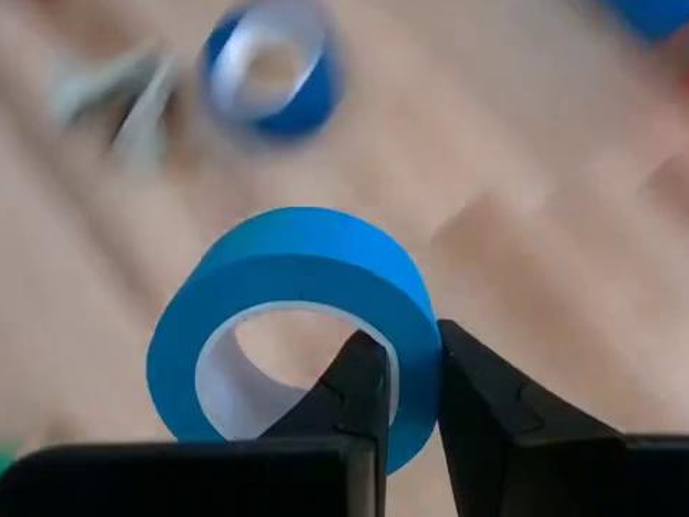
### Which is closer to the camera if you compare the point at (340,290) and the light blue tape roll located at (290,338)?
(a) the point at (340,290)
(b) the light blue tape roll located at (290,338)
a

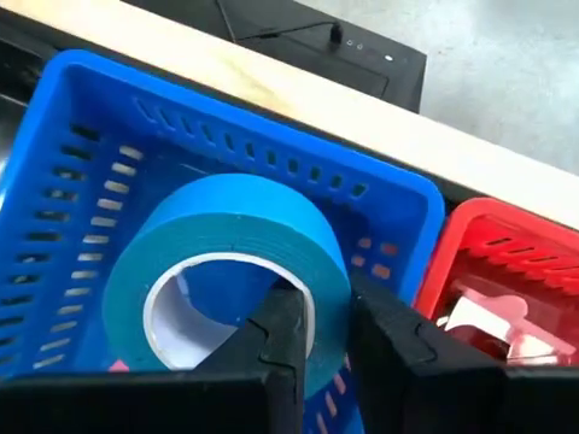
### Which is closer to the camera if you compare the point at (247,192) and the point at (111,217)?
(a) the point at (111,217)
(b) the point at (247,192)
b

